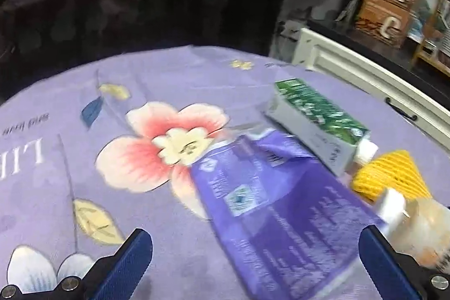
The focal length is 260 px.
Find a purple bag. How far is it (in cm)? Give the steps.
Position in the image: (288, 225)
Edge pixels: (229, 257), (327, 169)
Size in the image = √((327 − 229)² + (257 − 169)²) = 132 px
Physical size ≈ 9.9 cm
Depth = focal length × physical size / size in the image = 260 × 9.9 / 132 = 19.5 cm
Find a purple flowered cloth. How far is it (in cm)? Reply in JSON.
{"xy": [90, 155], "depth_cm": 20.9}
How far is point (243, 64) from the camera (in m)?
0.41
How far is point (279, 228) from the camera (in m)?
0.18
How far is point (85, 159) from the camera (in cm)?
20.5
